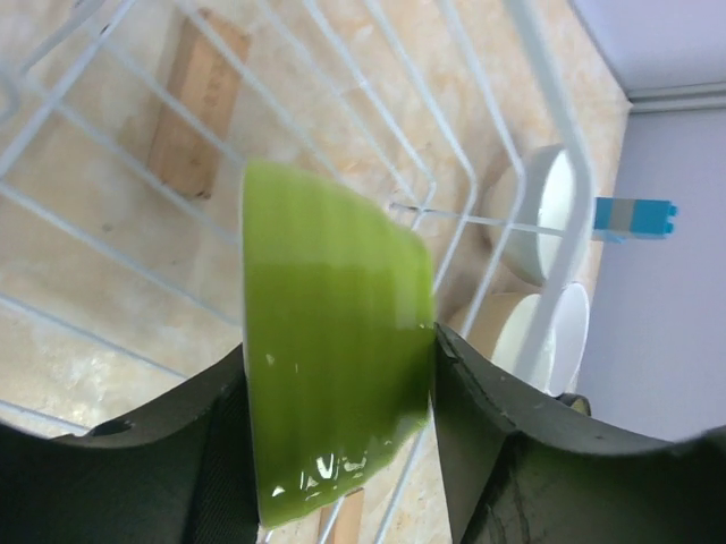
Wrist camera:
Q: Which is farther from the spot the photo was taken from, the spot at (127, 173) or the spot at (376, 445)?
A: I'd go with the spot at (127, 173).
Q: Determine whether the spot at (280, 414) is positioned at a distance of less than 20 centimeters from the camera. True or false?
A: true
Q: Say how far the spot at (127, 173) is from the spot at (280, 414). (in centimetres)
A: roughly 14.4 centimeters
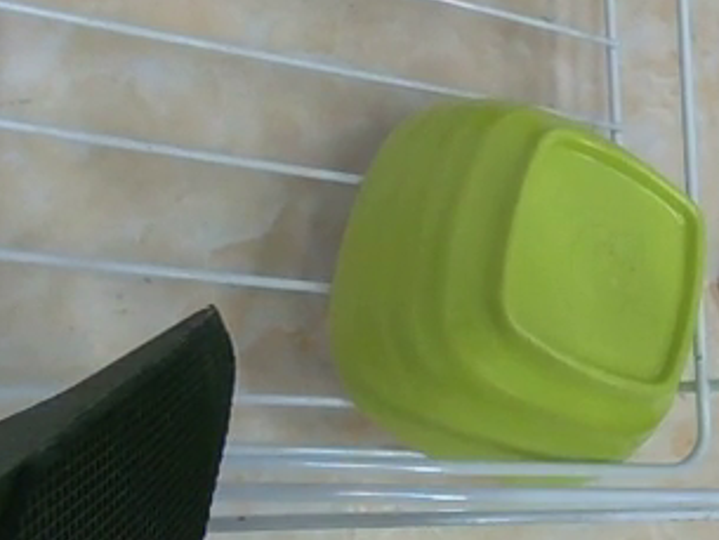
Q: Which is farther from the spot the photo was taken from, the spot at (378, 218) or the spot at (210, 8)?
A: I'd go with the spot at (210, 8).
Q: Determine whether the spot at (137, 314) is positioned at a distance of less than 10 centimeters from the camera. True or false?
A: false
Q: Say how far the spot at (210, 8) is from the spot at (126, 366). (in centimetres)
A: roughly 19.7 centimeters
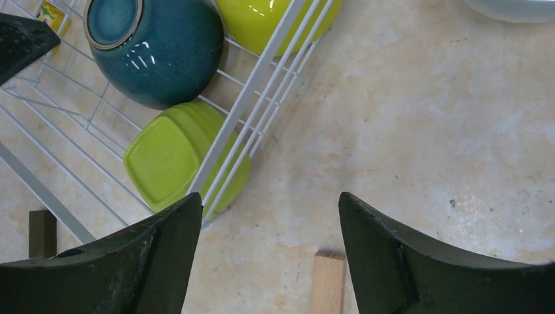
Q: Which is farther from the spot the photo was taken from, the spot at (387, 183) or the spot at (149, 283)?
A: I'd go with the spot at (387, 183).
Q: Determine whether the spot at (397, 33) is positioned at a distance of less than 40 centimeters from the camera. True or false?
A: true
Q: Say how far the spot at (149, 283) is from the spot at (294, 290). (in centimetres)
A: roughly 19.4 centimeters
